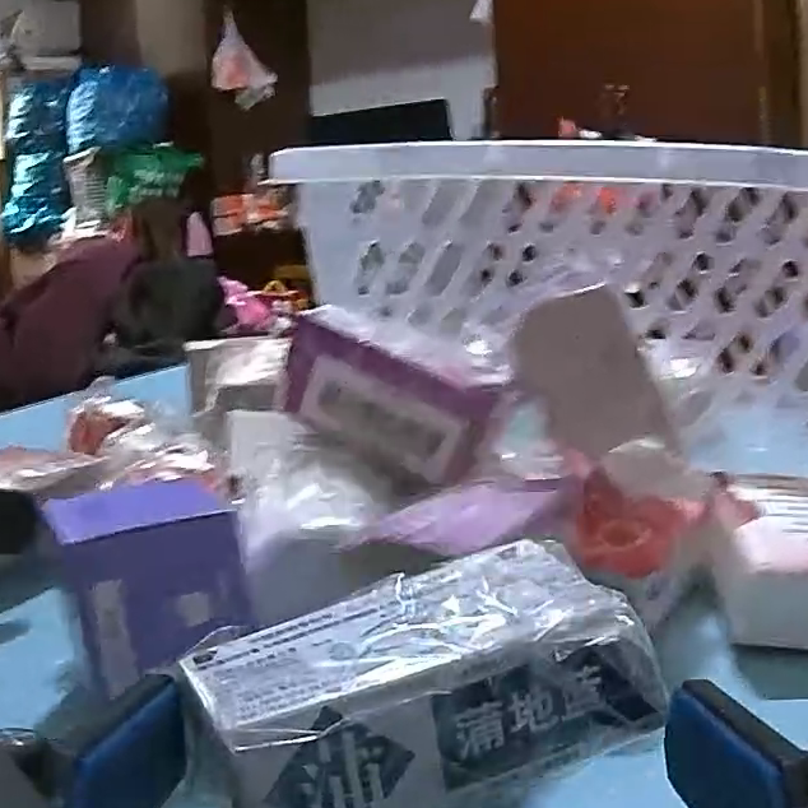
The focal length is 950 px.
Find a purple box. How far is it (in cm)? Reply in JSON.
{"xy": [154, 574], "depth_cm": 19.5}
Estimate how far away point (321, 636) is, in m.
0.131
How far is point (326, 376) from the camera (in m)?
0.268
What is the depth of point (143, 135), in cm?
327.8
